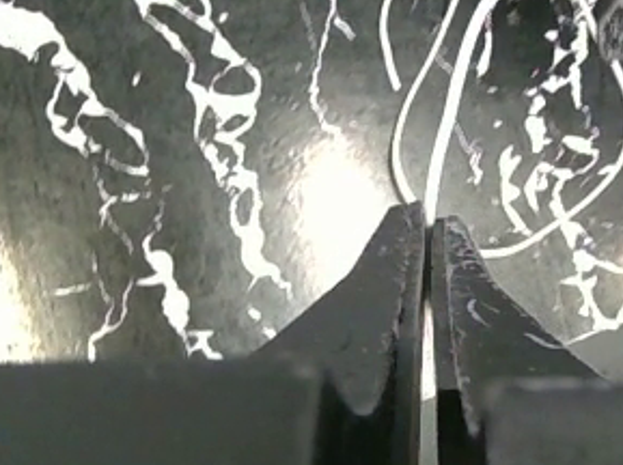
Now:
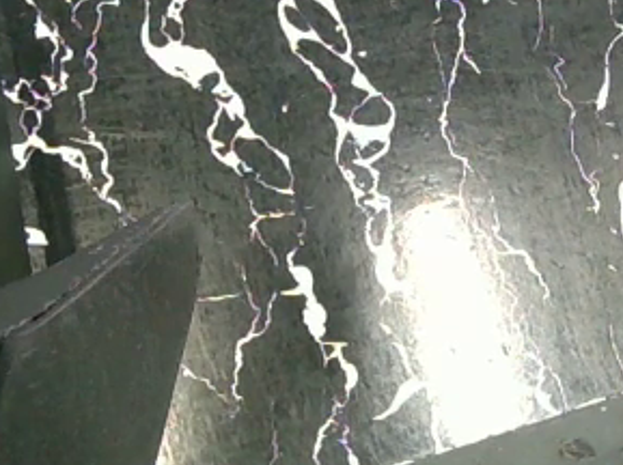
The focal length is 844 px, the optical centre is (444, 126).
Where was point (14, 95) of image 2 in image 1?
out of view
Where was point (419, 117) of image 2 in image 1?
[287, 86]
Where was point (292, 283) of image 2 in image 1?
[149, 271]
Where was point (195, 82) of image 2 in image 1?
[29, 53]
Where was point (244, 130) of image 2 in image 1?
[90, 104]
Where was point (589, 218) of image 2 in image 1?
[469, 190]
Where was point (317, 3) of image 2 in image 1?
out of view
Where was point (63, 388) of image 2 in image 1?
on the gripper
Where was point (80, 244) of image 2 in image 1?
out of view
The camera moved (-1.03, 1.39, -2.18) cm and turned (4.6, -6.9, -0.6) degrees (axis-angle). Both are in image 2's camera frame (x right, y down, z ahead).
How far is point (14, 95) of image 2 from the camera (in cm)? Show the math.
In image 1: out of view, so can't triangulate
Depth ≈ 32.2 cm
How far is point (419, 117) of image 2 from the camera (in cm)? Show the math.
In image 1: (287, 86)
Lens distortion: small
Corrected for the turn = (287, 86) rotated by (-4.6, 6.9, 0.6) degrees = (391, 153)
Shift in y = 153 - 117 = 36 px
Pixels from centre = 153 - 126 = 27 px
Depth = (focal length × move down - pixels from centre × move ahead) / shift = (844 × 1.39 - 27 × (-2.18)) / 36 = (1173.16 - (-58.86)) / 36 = 1232.02 / 36 = 34.2 cm
